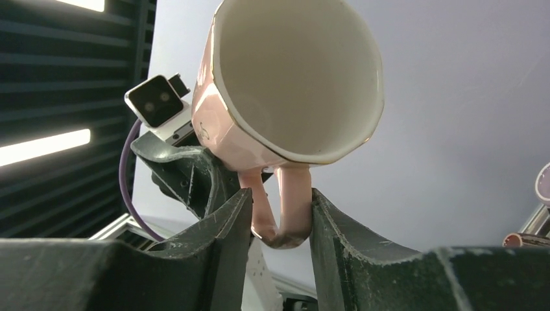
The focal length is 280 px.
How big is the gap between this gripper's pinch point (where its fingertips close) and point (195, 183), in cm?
8.3

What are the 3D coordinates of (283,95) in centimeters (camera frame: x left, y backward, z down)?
(-0.2, -14.5, -3.3)

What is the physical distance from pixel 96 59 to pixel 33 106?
524 millimetres

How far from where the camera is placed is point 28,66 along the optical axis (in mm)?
1624

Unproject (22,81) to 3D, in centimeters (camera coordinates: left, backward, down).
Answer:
(150.5, -162.3, -45.2)

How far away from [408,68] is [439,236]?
1.310 feet

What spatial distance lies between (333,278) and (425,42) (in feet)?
1.943

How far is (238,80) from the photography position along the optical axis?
141mm

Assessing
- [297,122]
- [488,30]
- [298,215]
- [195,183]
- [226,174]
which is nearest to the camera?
[298,215]

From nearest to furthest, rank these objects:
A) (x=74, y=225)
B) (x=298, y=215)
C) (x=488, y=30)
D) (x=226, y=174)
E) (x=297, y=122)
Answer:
(x=298, y=215) < (x=297, y=122) < (x=226, y=174) < (x=488, y=30) < (x=74, y=225)

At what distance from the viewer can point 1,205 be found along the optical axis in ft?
5.912

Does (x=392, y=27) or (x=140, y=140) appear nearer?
(x=140, y=140)

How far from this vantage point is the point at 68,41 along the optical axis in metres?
1.770

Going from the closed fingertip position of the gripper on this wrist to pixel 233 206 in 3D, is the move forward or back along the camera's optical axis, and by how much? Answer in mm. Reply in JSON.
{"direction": "back", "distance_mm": 38}

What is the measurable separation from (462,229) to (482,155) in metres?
0.179

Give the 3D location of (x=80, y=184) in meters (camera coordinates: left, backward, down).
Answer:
(1.668, -2.321, 0.213)

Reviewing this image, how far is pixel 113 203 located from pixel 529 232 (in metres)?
3.131

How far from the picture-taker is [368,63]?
13.2 centimetres

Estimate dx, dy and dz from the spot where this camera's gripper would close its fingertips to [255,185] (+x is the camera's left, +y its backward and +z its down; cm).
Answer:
(1.2, -1.3, -1.1)

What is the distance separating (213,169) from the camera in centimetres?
16.2

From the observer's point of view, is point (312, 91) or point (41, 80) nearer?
point (312, 91)

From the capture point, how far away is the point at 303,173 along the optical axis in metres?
0.121

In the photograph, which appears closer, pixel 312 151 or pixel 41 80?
pixel 312 151

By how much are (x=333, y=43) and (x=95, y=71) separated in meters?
2.421

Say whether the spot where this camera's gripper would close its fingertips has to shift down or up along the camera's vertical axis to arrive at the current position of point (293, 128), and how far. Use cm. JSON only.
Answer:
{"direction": "up", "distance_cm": 4.1}

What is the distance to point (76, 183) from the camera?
2.276m

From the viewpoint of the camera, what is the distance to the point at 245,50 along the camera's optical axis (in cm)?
13.6
